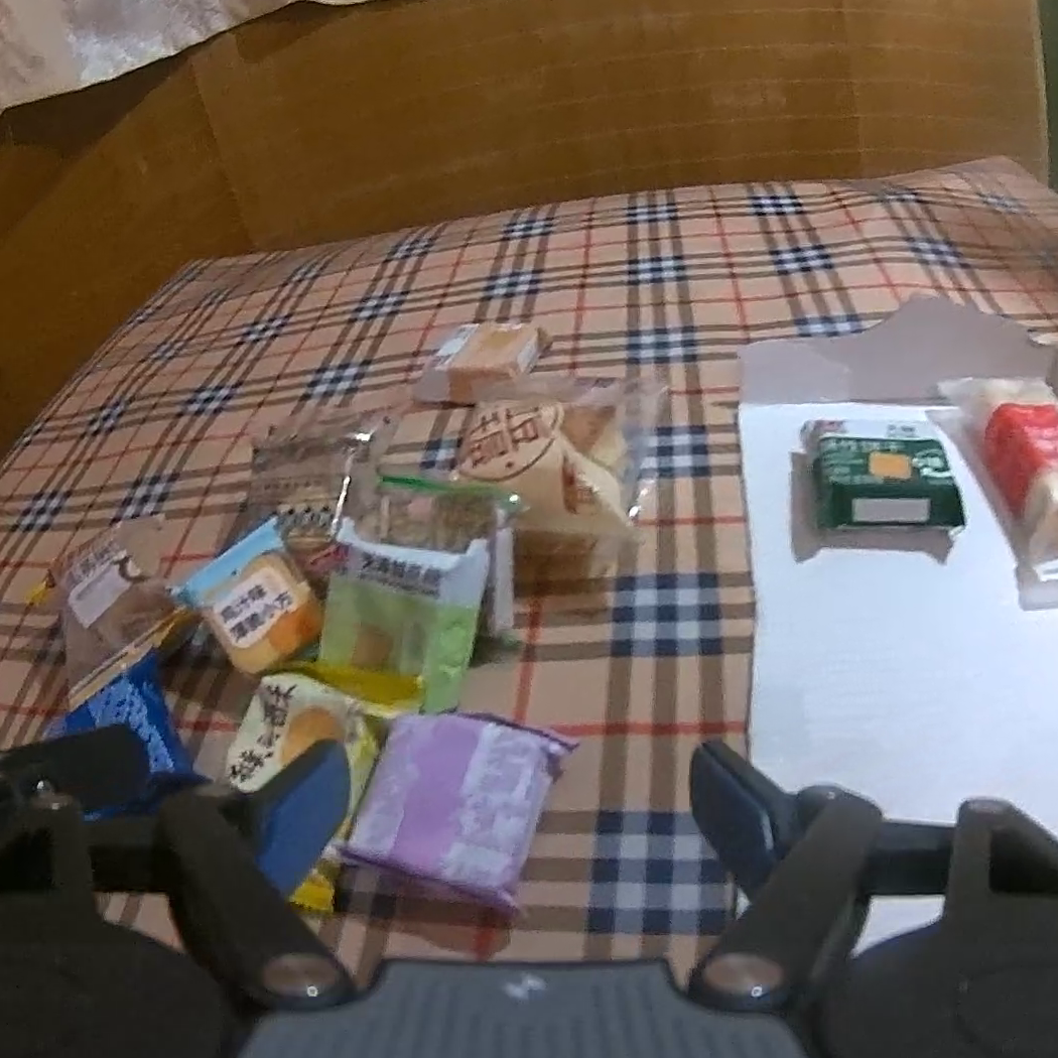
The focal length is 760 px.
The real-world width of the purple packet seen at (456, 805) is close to 5.1 centimeters.
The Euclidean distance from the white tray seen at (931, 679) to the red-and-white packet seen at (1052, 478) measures 9.9 centimeters.
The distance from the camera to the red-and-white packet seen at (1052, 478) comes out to 23.7 centimeters.
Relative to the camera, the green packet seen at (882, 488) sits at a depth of 25.9 centimeters.
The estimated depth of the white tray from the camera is 22.5 centimeters.
